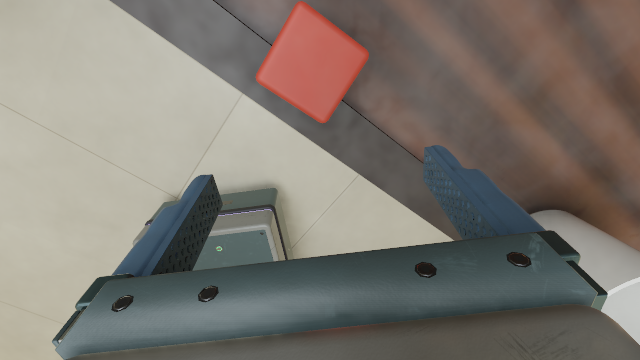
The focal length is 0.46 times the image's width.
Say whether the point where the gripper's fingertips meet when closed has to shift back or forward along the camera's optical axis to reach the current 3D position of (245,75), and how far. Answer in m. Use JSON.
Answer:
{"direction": "forward", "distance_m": 0.057}

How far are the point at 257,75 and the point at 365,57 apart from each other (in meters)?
0.063

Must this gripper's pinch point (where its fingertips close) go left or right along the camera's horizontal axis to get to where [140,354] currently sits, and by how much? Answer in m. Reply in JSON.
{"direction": "left", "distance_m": 0.035}

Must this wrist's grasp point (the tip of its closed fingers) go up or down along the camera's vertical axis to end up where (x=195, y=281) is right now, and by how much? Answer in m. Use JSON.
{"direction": "down", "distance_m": 0.027}

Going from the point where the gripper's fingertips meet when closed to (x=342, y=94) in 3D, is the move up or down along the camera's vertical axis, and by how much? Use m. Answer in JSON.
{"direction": "up", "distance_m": 0.049}

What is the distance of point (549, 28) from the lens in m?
0.215

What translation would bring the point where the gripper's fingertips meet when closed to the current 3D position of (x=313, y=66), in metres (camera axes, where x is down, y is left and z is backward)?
(-0.063, 0.003, -0.009)

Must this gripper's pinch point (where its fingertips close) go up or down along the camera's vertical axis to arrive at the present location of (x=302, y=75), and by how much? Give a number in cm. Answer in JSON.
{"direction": "up", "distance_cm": 5.8}

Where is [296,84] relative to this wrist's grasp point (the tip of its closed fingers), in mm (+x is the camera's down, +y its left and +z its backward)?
(-53, 13, -11)

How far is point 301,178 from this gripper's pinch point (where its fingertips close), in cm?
97.9

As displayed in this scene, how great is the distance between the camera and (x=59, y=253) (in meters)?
1.285

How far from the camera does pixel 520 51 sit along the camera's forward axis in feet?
0.727

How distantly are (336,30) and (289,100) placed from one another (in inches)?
1.82

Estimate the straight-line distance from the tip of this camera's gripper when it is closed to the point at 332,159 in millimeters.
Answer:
946

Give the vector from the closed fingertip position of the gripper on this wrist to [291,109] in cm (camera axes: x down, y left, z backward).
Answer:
(-5.2, 2.2, -6.9)

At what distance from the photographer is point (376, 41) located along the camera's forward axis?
216mm

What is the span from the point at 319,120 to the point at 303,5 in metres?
0.062

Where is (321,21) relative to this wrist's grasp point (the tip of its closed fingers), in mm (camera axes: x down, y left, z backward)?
(-84, -1, -1)

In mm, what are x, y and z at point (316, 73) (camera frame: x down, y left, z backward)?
(-61, 2, -174)

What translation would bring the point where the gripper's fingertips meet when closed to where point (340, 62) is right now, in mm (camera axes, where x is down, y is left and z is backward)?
(-65, -12, -10)
